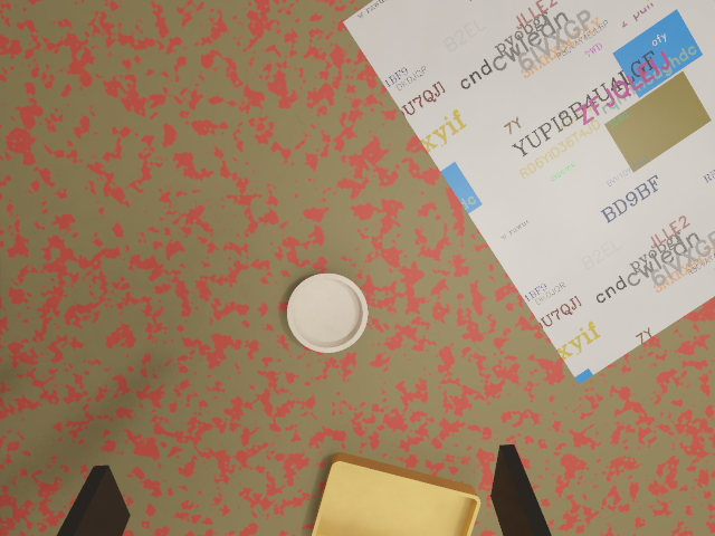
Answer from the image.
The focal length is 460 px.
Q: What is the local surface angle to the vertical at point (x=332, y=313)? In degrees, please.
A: ~90 degrees
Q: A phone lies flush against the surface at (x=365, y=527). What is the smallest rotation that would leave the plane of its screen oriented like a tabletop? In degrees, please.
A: ~0 degrees
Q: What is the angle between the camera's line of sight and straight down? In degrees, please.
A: ~6 degrees
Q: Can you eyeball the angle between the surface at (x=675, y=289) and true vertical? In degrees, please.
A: ~90 degrees
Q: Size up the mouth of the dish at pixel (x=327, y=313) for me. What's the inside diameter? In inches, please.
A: ~1.9 inches
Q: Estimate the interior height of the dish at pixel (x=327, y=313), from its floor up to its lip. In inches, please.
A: ~0.3 inches
